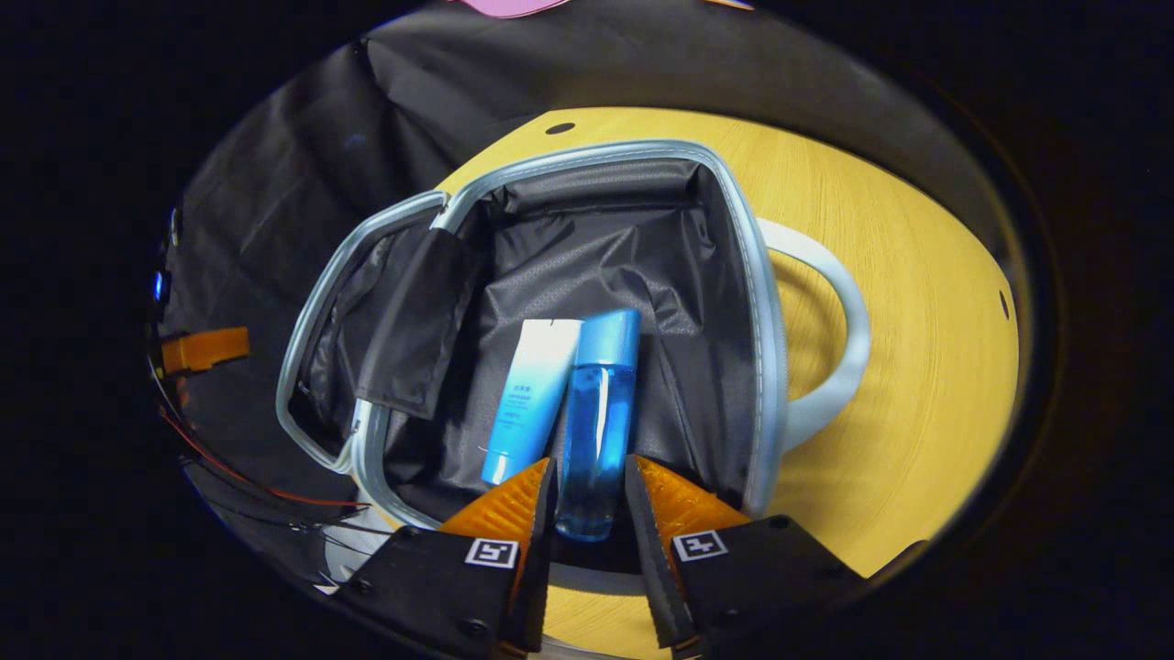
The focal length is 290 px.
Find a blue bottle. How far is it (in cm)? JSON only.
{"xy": [601, 388], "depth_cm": 13.5}
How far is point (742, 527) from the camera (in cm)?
5.8
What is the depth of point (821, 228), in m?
0.20
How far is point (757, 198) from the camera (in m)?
0.23
